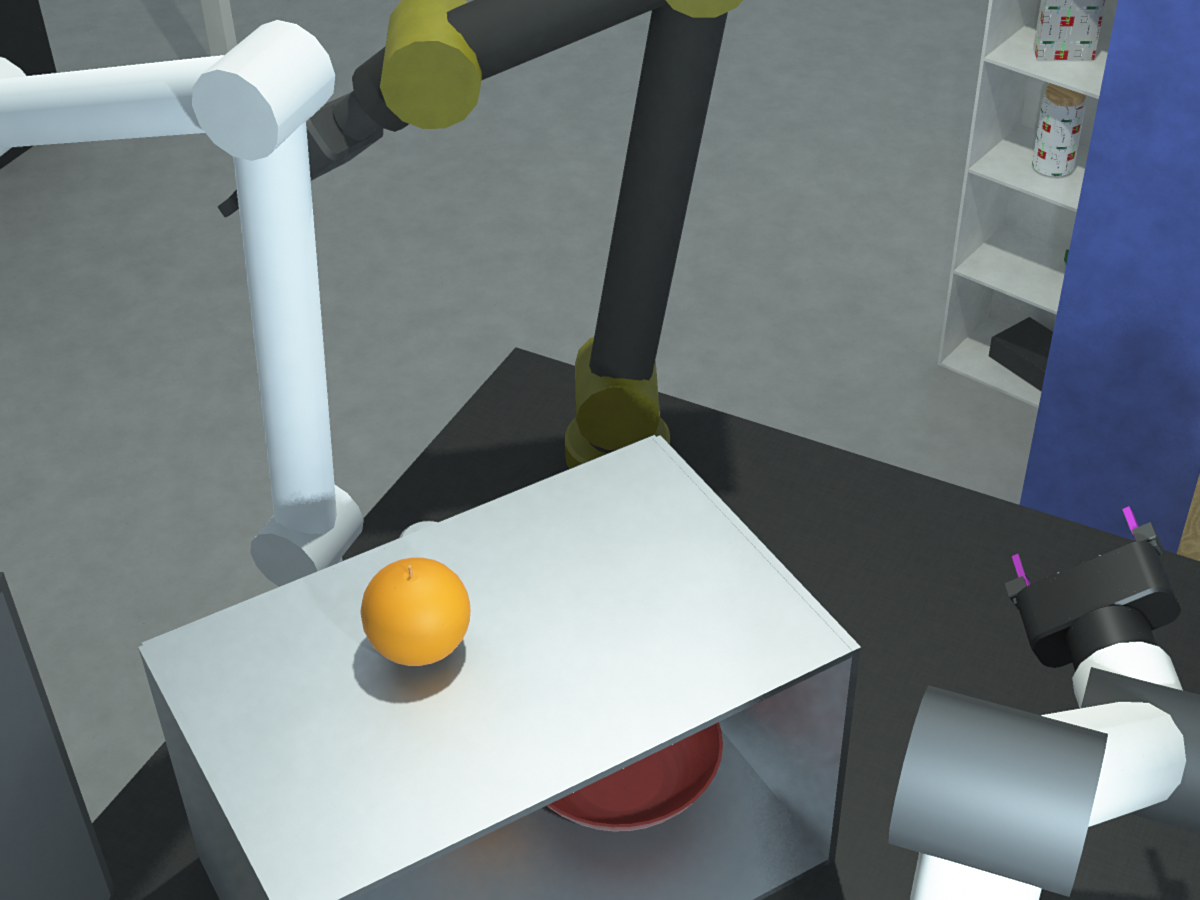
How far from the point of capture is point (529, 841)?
1.531 metres

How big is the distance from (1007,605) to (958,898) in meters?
0.781

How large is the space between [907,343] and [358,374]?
1033mm

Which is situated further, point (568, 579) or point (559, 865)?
point (559, 865)

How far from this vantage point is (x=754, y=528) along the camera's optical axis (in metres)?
1.834

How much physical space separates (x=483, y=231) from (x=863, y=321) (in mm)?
814

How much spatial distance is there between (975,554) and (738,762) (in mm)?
380

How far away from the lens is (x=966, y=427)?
307.9cm

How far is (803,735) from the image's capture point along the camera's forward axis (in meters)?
1.465

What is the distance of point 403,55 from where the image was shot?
149.7 centimetres

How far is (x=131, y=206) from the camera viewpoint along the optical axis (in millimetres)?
3663

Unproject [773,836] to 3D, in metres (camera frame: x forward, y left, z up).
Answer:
(1.530, -0.154, -0.342)

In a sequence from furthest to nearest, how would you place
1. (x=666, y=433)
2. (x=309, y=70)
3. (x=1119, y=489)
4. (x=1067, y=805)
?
(x=1119, y=489) > (x=666, y=433) > (x=309, y=70) > (x=1067, y=805)

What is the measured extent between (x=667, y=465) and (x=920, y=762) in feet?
1.870

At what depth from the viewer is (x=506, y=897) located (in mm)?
1488

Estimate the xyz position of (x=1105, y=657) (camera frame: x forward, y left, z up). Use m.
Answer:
(1.255, -0.367, -0.151)

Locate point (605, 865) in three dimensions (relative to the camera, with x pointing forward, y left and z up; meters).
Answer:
(1.511, -0.005, -0.363)

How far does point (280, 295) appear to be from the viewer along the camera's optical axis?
1344mm

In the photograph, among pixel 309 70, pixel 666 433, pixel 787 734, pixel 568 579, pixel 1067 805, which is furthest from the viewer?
pixel 666 433

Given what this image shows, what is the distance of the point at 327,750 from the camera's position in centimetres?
126.8

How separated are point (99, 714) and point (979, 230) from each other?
5.598ft

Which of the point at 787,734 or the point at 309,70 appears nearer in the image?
the point at 309,70

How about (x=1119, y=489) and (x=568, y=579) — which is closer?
(x=568, y=579)
